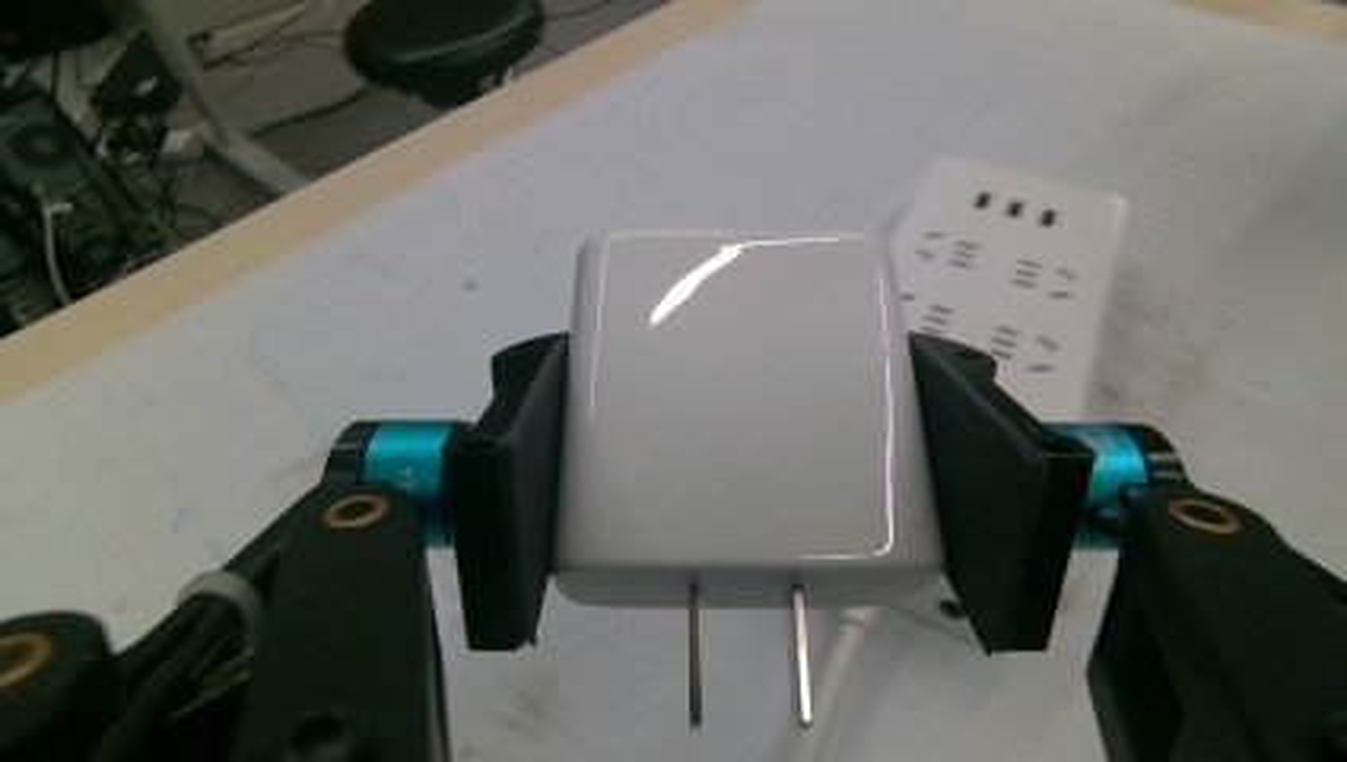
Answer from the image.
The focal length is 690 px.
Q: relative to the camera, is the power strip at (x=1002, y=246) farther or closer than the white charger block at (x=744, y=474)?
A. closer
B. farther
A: B
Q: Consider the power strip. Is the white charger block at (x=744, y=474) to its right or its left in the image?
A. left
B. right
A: A
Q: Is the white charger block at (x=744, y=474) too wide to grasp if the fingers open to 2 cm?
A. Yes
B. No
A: A
